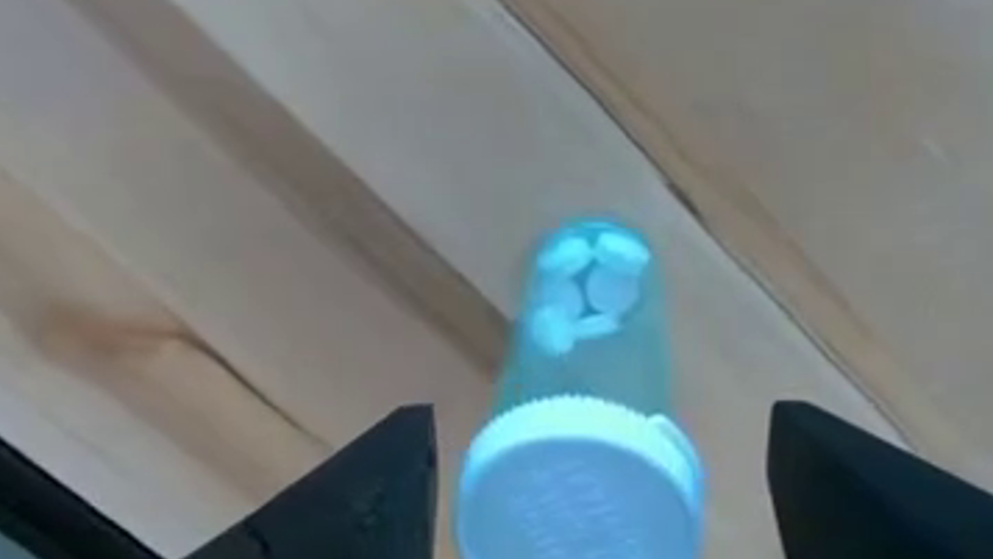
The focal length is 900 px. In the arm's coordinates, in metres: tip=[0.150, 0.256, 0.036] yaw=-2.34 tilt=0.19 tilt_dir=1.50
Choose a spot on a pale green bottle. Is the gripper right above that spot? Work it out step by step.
Pale green bottle: at (585, 438)
Where the gripper would land: (620, 437)
Error right in the picture: about -0.003 m
Error up in the picture: about 0.011 m
Picture right, in the arm's axes = (cos(yaw), sin(yaw)) = (cos(-2.34), sin(-2.34)) = (-0.696, -0.718)
Picture up, in the arm's axes = (-sin(yaw), cos(yaw)) = (0.718, -0.696)
Move = error right * picture right + error up * picture up = -0.003 * (-0.696, -0.718) + 0.011 * (0.718, -0.696) = (0.010, -0.006) m
Target = tip + move = (0.150, 0.256) + (0.010, -0.006) = (0.160, 0.250) m
Distance to move = sqrt(0.010^2 + (-0.006)^2) = 0.012 m
Lined up (within 0.02 m)? 0.012 < 0.02, so yes
